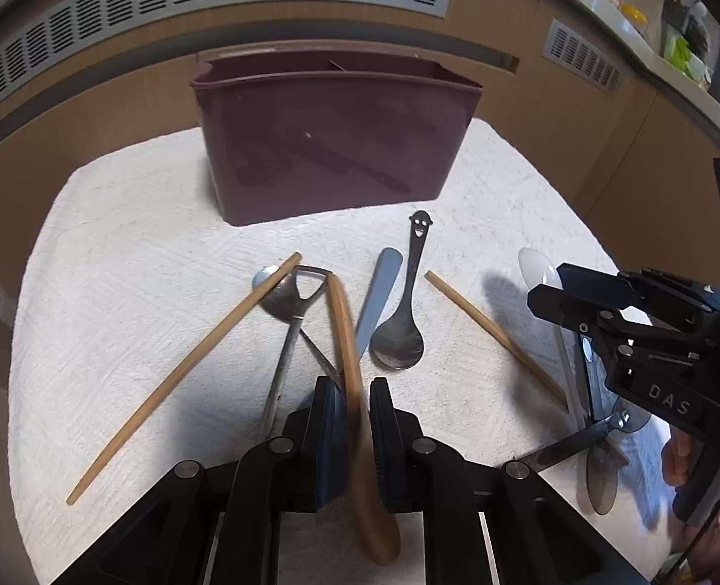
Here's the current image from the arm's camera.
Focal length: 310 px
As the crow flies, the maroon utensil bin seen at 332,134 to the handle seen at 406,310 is 11.4cm.
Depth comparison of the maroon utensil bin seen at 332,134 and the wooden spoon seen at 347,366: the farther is the maroon utensil bin.
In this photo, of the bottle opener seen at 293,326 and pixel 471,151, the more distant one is pixel 471,151.
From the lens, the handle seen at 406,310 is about 18.0cm away.
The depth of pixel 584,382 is 16.4cm.
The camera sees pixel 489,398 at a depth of 15.4cm.
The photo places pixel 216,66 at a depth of 15.3cm.
